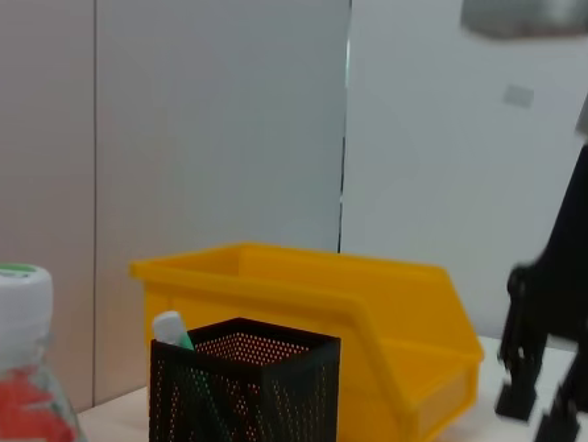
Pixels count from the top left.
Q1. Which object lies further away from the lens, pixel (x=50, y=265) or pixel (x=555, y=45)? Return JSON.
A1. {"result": "pixel (x=555, y=45)"}

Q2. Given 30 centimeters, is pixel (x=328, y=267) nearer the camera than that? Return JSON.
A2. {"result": false}

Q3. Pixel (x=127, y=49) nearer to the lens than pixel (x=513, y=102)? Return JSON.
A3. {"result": true}

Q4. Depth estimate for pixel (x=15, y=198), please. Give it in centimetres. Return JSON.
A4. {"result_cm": 53.5}

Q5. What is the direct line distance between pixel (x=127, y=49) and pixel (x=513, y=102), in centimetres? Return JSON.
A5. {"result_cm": 41.9}

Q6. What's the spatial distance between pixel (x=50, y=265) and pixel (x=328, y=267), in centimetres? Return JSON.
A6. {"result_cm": 20.5}

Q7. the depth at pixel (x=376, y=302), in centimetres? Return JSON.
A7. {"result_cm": 60.6}

